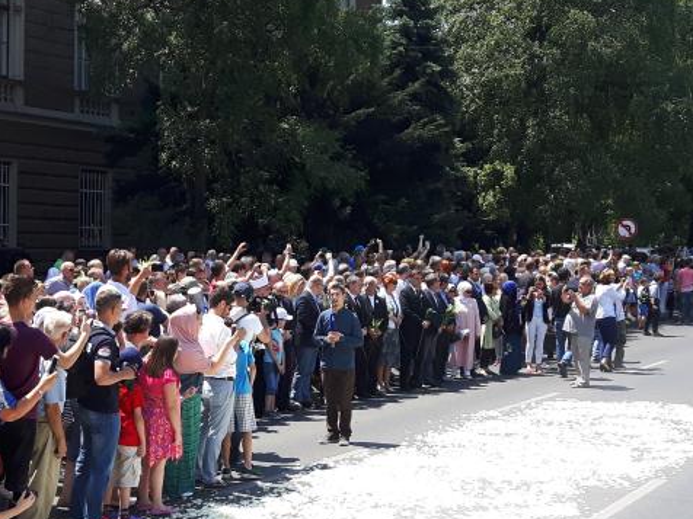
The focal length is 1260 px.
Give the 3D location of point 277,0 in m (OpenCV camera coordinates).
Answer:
(-1.41, -5.26, 25.80)

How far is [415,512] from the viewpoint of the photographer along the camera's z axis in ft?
32.4

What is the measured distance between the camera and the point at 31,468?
8820 mm

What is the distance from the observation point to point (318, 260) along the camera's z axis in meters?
22.1

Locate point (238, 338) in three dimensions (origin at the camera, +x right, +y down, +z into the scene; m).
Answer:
(-0.93, 0.68, 10.81)

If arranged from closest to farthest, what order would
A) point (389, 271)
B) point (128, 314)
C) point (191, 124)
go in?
point (128, 314) → point (389, 271) → point (191, 124)

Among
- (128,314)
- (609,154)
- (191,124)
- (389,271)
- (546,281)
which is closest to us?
(128,314)

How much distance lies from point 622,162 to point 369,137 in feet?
31.7

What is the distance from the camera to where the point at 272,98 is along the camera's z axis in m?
28.6

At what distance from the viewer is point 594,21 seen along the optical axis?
118ft

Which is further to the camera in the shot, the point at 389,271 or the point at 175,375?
the point at 389,271

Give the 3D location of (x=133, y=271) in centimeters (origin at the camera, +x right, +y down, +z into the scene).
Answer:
(-270, 15, 1588)

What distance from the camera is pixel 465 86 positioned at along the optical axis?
36481mm

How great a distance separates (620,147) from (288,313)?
2483 centimetres

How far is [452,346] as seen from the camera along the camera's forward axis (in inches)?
796

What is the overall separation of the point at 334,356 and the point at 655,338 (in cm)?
1782

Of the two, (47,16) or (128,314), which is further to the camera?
(47,16)

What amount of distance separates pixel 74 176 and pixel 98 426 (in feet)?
82.9

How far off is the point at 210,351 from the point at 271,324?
4.68 metres

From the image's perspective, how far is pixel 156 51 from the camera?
25.3 m

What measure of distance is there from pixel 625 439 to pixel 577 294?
590 centimetres

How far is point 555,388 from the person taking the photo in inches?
745

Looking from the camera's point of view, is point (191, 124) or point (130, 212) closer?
point (191, 124)
